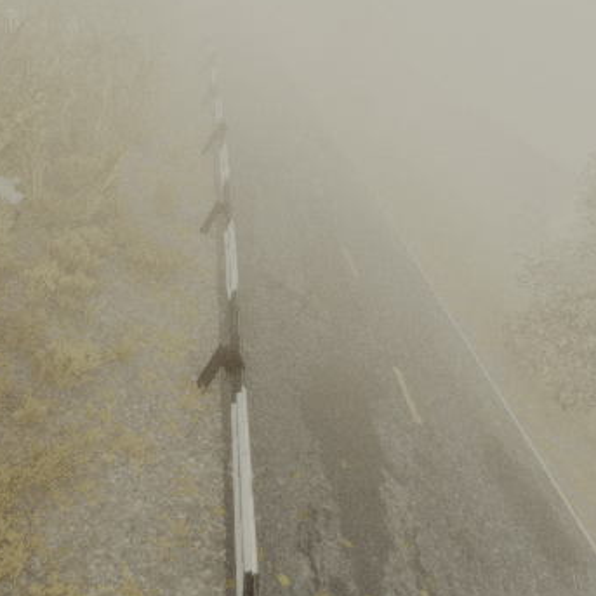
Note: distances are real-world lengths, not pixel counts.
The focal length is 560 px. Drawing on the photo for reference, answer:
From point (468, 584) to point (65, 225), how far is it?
8.62 meters

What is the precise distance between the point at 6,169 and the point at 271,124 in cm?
1450

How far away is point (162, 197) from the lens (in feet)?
41.4

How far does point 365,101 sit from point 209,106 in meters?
23.4

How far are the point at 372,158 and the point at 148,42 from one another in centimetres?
1329

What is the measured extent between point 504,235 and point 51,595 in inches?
1200

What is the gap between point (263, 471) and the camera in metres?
8.18

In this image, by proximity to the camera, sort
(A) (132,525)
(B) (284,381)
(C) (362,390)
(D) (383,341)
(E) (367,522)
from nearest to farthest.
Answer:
(A) (132,525), (E) (367,522), (B) (284,381), (C) (362,390), (D) (383,341)

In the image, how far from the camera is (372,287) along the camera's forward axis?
1488 centimetres

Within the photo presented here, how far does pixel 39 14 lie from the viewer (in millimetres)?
16717

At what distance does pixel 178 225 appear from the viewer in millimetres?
12804

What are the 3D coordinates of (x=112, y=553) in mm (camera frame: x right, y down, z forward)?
(-1794, 2499, 6621)

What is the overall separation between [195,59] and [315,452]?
23.3 meters

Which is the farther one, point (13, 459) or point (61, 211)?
point (61, 211)

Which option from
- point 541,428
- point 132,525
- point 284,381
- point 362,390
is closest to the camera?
point 132,525

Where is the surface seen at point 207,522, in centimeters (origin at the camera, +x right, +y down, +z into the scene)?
(-97, 254, 737)

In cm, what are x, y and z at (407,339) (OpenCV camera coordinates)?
(268, 94, 1344)

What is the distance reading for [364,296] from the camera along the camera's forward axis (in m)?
14.1

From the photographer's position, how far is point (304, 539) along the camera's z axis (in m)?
7.61

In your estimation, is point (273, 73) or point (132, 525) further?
point (273, 73)

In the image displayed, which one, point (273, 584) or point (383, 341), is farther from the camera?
point (383, 341)

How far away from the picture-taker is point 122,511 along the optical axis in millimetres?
7022

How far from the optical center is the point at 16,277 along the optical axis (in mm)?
9196
